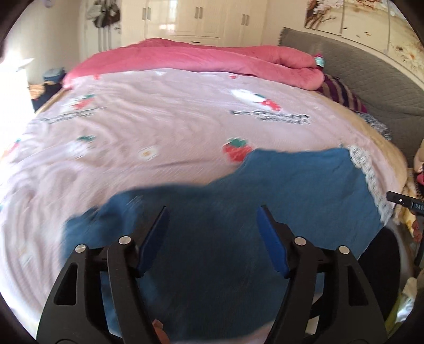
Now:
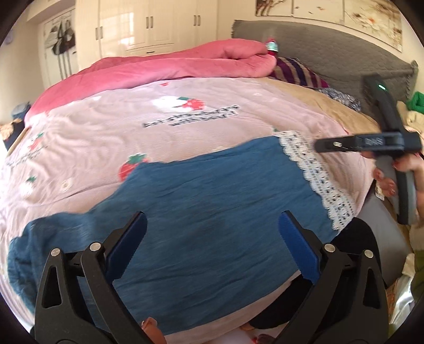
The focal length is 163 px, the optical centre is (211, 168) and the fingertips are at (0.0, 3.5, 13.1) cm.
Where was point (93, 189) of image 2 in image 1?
[194, 164]
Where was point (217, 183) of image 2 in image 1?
[319, 178]
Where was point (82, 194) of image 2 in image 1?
[180, 167]
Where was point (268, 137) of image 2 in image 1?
[341, 149]
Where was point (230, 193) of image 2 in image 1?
[328, 187]
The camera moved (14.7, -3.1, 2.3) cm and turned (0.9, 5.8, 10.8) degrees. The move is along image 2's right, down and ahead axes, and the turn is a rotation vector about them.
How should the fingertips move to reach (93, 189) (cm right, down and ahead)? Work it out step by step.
Same point in image 1: (194, 164)
Lens distortion: too large to triangulate
Depth by eye ≈ 21.8 cm
Right of the camera ≈ -19.5 cm
Down from the camera ≈ 3.4 cm
Offset = (right, down, depth) − fingertips = (-19.5, 3.4, 21.8) − (0.0, 3.5, 13.1) = (-19.5, -0.1, 8.7) cm
Between the fingers? no
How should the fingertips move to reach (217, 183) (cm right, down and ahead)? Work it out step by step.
Same point in image 1: (319, 178)
Lens distortion: too large to triangulate
Depth by eye ≈ 22.0 cm
Right of the camera = (x − centre x) × depth / focal length = (217 − 211) × 22.0 / 163 = 0.8 cm
Down from the camera = (y − centre y) × depth / focal length = (183 − 168) × 22.0 / 163 = 2.0 cm
Offset = (right, down, depth) − fingertips = (0.8, 2.0, 22.0) − (0.0, 3.5, 13.1) = (0.8, -1.5, 8.9) cm
Between the fingers? no
